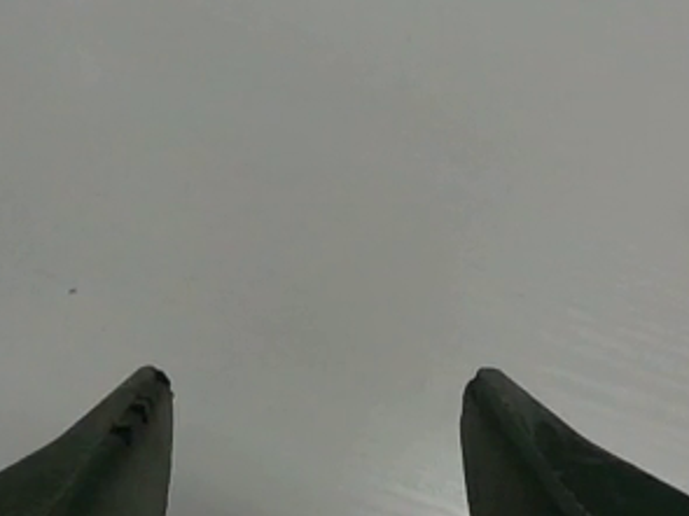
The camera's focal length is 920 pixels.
what depth is the spot at column 571, row 5 at

359 millimetres

how far is the spot at column 66, row 204 from the spot at column 571, row 5 in real life

210 millimetres

Estimate the distance from the camera to the spot at column 360, row 437.

310 millimetres

